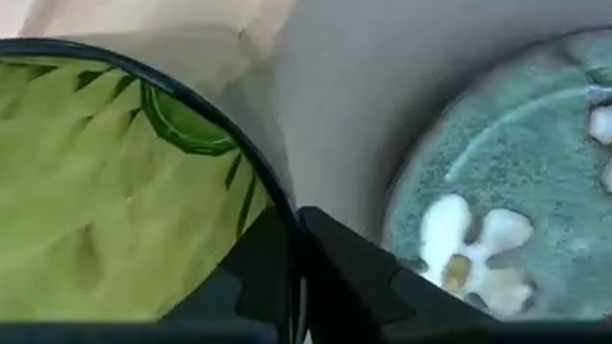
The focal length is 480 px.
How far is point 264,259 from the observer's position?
77mm

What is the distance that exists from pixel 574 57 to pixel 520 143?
47 millimetres

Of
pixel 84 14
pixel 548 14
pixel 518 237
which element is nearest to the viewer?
pixel 84 14

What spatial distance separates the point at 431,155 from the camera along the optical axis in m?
0.240

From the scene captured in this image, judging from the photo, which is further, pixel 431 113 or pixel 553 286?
pixel 553 286

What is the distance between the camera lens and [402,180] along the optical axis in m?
0.239

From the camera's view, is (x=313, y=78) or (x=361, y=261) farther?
(x=313, y=78)

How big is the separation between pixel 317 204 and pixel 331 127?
43 millimetres

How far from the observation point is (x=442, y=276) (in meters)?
0.277

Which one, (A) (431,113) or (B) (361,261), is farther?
(A) (431,113)

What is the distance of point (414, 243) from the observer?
264 mm

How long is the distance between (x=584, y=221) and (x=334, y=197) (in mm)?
135

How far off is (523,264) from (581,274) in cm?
3.5

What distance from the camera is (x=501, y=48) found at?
9.73 inches

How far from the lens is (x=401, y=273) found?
0.075 meters

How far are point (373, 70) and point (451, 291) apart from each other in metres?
0.132

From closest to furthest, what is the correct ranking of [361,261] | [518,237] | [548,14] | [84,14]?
1. [361,261]
2. [84,14]
3. [548,14]
4. [518,237]

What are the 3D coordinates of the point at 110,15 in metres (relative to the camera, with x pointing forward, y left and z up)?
(0.216, 0.092, 0.074)

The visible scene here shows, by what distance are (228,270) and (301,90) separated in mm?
177

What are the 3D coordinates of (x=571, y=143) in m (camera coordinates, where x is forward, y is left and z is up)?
(0.258, -0.134, 0.015)

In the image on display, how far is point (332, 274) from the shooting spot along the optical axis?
7.7 centimetres

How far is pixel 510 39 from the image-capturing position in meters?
0.246

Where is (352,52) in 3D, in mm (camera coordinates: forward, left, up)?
(238, -22, 59)
